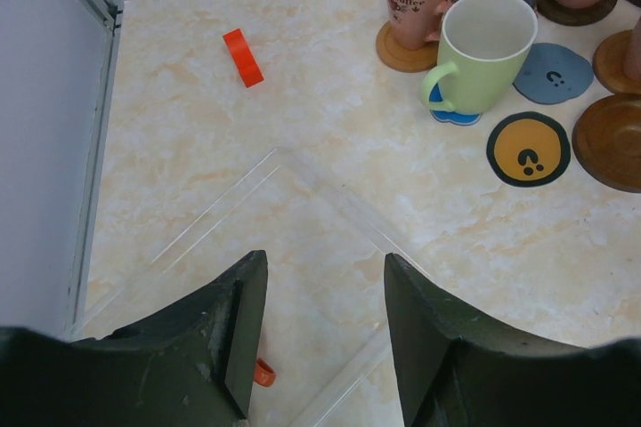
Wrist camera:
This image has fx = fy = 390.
To line up with the gripper, the pale green cup at pixel <487, 37> must be moved to the left in this image.
The correct sideways move for the gripper to line up with the blue coaster at pixel <555, 76> is to the right.
